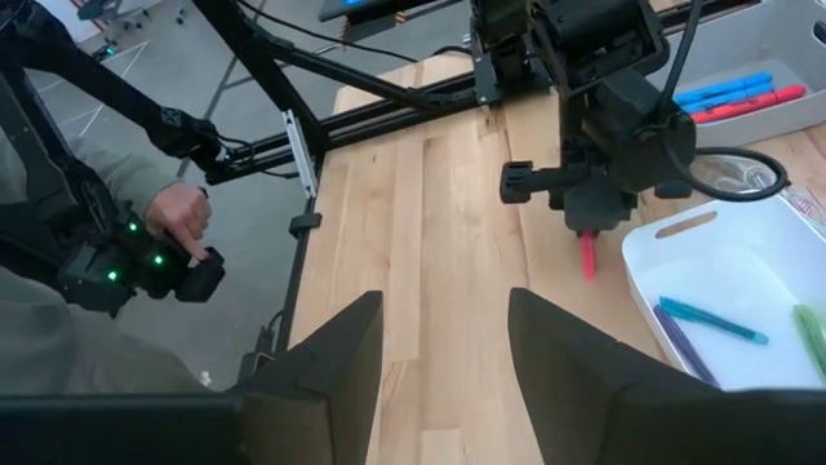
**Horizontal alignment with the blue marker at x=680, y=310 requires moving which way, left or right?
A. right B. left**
A. right

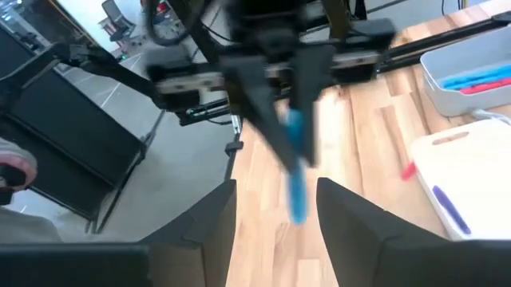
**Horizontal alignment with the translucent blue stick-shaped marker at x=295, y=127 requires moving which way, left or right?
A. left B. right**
B. right

